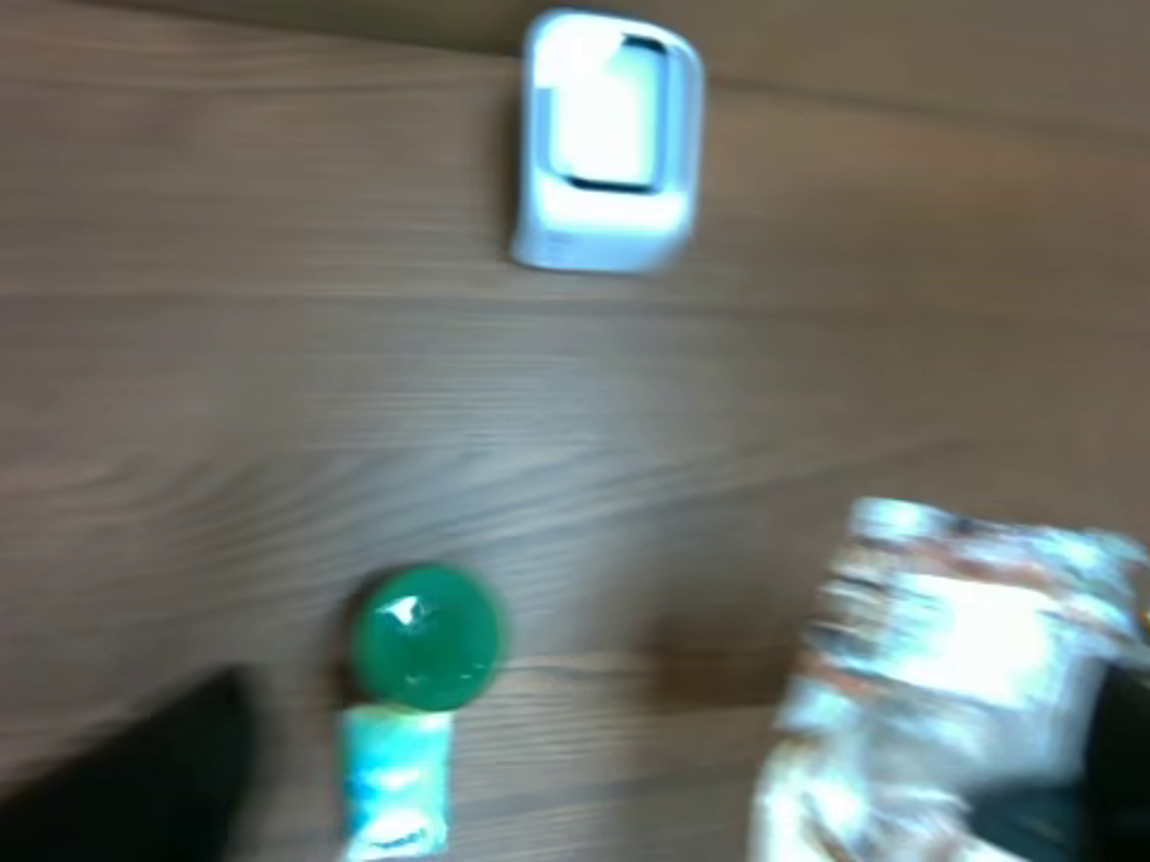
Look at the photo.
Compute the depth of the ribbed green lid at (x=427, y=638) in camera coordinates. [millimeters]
346 mm

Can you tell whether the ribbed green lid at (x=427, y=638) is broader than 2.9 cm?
yes

